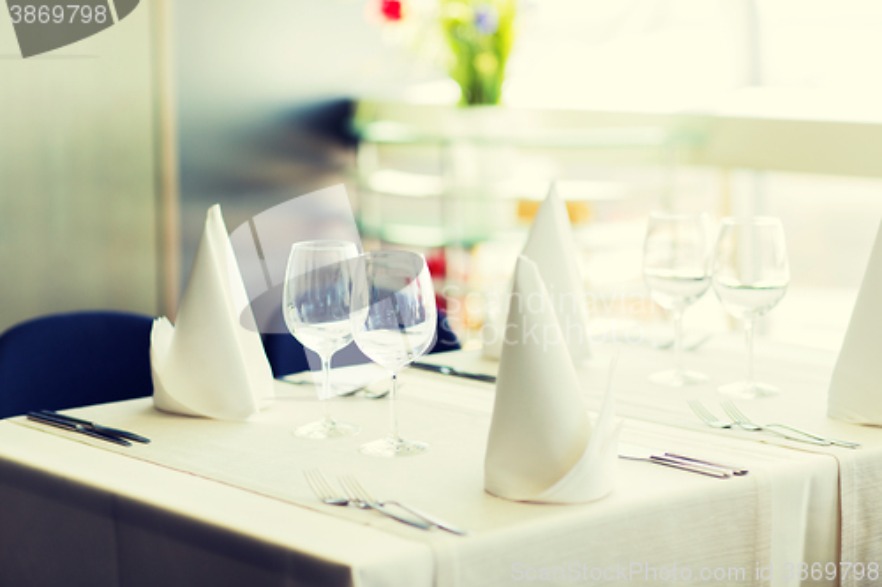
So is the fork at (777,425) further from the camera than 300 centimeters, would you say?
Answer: no
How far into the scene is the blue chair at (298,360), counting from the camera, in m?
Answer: around 2.247 meters
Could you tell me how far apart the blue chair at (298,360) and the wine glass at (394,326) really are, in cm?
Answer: around 78.8 centimeters
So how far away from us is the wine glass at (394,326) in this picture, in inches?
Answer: around 58.3 inches
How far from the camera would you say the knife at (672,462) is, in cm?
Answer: around 148.6 centimeters
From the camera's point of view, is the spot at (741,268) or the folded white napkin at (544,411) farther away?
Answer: the spot at (741,268)
